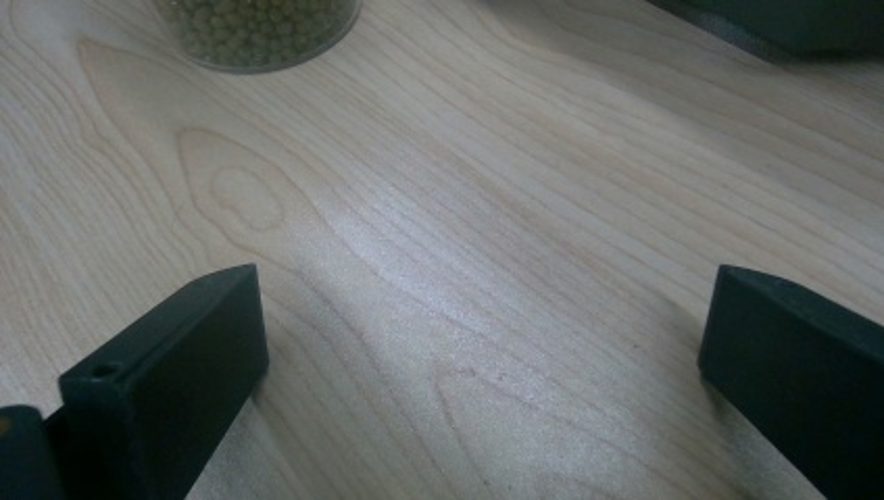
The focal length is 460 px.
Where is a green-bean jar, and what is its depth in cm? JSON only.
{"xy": [238, 36], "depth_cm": 10.8}
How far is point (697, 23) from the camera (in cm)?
12.5
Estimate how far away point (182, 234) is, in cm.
9.4
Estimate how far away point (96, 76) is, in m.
0.116
